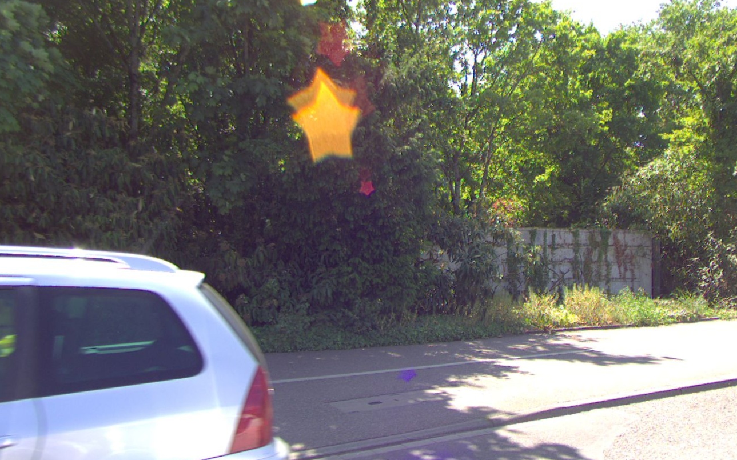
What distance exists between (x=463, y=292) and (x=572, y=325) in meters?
2.46

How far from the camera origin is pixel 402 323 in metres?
10.1

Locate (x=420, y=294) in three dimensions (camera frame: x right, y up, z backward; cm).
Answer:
(118, -140, -1267)

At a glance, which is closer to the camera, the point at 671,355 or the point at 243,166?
the point at 671,355

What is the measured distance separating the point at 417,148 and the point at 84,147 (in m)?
5.22

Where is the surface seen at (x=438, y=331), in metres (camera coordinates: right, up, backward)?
(1.29, -1.79, -10.19)

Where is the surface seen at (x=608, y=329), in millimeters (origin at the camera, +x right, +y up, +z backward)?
(4777, -1895, -10935)

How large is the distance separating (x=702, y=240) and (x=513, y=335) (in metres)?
10.9

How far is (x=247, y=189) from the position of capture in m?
12.5

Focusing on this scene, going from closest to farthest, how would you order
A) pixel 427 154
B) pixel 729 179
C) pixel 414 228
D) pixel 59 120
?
pixel 59 120
pixel 427 154
pixel 414 228
pixel 729 179

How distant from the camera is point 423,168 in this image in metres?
10.5

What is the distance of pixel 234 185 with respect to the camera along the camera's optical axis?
368 inches

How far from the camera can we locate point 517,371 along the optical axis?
6.82 meters

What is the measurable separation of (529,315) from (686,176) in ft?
46.5

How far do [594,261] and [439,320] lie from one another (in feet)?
38.6

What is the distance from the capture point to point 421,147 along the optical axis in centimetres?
1012

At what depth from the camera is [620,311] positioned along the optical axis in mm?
13275

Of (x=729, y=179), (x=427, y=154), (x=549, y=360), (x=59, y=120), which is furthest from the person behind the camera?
(x=729, y=179)

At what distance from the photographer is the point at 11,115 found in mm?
8076

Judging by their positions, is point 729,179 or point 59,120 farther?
point 729,179

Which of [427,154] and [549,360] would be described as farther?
[427,154]

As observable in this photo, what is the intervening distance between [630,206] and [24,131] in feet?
68.5

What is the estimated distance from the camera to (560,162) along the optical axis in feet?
106
